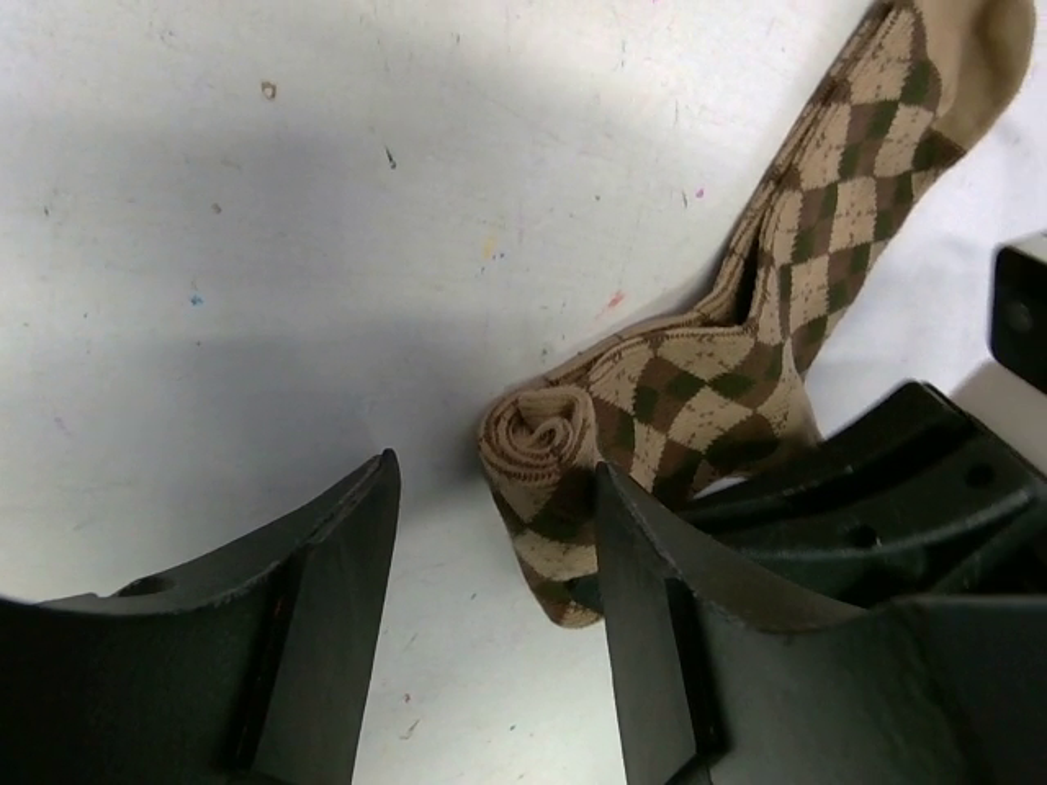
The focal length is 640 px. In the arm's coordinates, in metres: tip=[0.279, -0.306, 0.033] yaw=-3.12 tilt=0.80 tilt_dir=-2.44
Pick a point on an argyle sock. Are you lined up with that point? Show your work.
Argyle sock: pixel (689, 399)
Spot straight below the gripper: (474, 457)
Error right in the image ≈ 0.082 m
Error up in the image ≈ -0.006 m, ignoring height (the point only appears above the landing spot because of the viewpoint)
Image right, in the arm's axes = (cos(yaw), sin(yaw)) = (cos(-3.12), sin(-3.12)) = (-1.000, -0.022)
Image up, in the arm's axes = (-sin(yaw), cos(yaw)) = (0.022, -1.000)
Move = error right × image right + error up × image up = 0.082 × (-1.000, -0.022) + (-0.006) × (0.022, -1.000) = (-0.082, 0.004) m
New position = tip + move = (0.279, -0.306) + (-0.082, 0.004) = (0.197, -0.302) m
Distance to move = √((-0.082)² + 0.004²) = 0.082 m
Lined up (within 0.02 m)? 0.082 ≥ 0.02, so no
